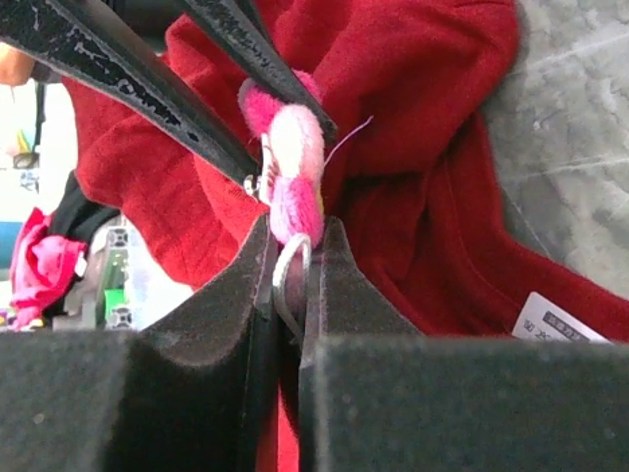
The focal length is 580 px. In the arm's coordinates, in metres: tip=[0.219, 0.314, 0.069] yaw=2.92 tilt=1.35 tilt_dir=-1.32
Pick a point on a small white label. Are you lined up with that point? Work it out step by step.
Small white label: pixel (546, 323)
Spot straight below the gripper: (439, 232)
Gap right in the image ≈ 0.032 m
Gap up in the image ≈ -0.024 m
Image right, in the arm's axes = (cos(yaw), sin(yaw)) = (cos(2.92), sin(2.92)) = (-0.976, 0.220)
Image up, in the arm's axes = (-sin(yaw), cos(yaw)) = (-0.220, -0.976)
Move = gap right × image right + gap up × image up = 0.032 × (-0.976, 0.220) + (-0.024) × (-0.220, -0.976) = (-0.026, 0.030) m
New position = tip + move = (0.219, 0.314) + (-0.026, 0.030) = (0.193, 0.344) m
Length of the move = √((-0.026)² + 0.030²) = 0.040 m
Lined up (within 0.02 m)? 0.040 ≥ 0.02, so no
